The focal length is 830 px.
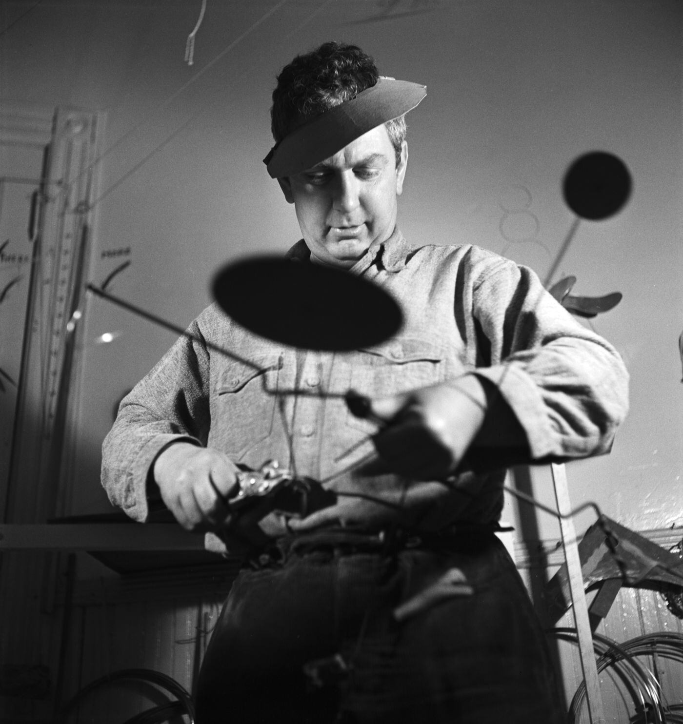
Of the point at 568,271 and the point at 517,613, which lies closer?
the point at 517,613

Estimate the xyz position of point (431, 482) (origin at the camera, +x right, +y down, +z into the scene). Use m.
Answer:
(0.08, 0.10, 0.71)

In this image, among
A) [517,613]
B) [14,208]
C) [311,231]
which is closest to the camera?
[517,613]

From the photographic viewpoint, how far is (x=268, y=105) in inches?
39.5

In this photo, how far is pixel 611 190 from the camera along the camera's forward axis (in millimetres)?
919

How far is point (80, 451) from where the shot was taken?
972 millimetres

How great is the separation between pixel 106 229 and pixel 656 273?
26.0 inches

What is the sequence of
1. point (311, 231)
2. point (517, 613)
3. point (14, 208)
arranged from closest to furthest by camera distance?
point (517, 613) → point (311, 231) → point (14, 208)

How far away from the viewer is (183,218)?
3.31ft

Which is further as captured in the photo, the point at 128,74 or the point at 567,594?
the point at 128,74

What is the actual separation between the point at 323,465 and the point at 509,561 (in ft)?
0.63

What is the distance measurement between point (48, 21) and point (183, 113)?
0.86 ft

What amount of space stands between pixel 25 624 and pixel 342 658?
1.36 feet

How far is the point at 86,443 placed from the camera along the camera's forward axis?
3.18ft

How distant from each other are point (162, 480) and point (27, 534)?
11.1 inches

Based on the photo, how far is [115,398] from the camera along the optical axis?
0.97 metres

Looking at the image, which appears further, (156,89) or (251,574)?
(156,89)

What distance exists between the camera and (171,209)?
102cm

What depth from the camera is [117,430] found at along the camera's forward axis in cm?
88

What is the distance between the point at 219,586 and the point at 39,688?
23 cm

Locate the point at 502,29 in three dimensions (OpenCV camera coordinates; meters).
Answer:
(0.20, -0.41, 1.02)

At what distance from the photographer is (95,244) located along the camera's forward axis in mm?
1037

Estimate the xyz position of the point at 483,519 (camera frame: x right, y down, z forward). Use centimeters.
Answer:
(13, 14, 74)
